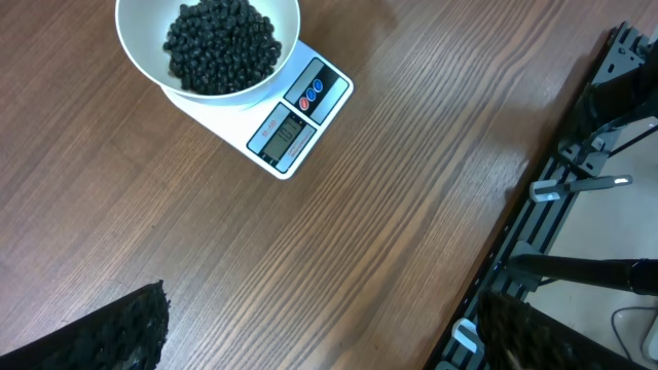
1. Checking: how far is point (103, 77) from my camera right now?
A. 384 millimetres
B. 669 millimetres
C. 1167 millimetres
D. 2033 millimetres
A
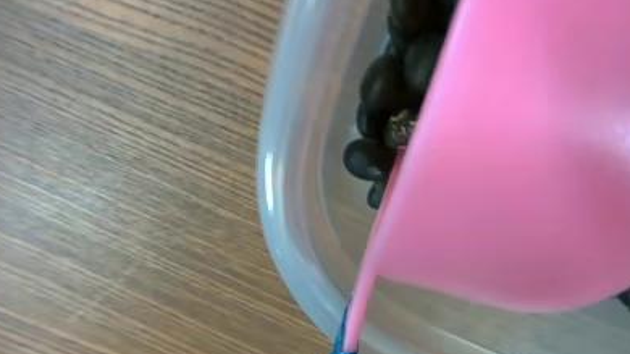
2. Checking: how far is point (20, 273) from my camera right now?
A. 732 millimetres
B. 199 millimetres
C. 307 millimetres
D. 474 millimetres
B
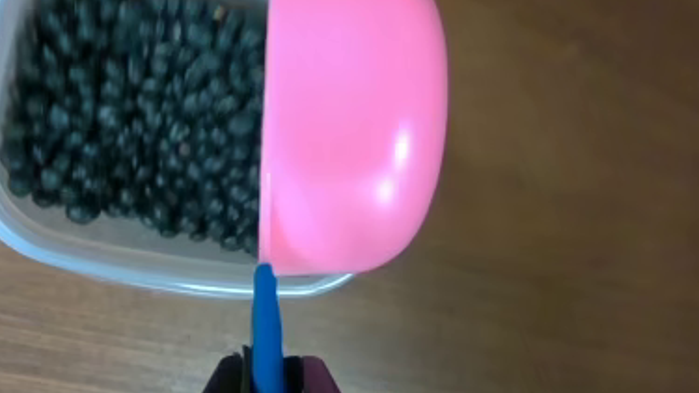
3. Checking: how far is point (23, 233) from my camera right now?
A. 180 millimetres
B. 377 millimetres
A
